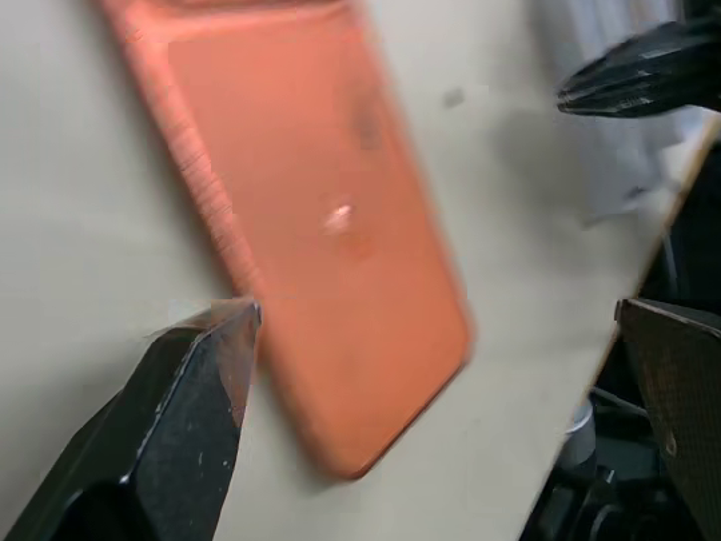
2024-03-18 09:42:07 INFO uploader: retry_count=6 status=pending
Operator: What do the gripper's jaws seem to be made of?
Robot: Plastic
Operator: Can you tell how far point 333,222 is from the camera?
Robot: approx. 13.3 cm
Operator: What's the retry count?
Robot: 6 retries
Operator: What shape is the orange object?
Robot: It is a long rectangle with rounded corners.
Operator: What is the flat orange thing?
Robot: It looks like a phone case
